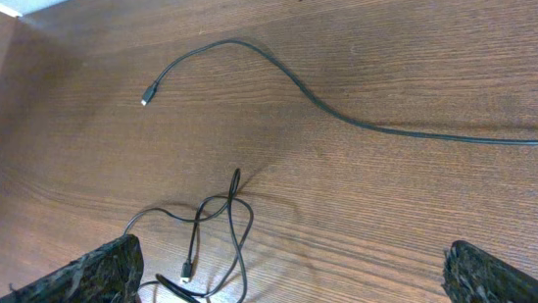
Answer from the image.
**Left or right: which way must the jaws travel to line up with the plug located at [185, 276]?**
left

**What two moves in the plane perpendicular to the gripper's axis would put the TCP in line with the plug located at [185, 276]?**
13.0 cm left / 22.5 cm down

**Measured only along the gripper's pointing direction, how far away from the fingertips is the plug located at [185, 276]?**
around 19.4 cm

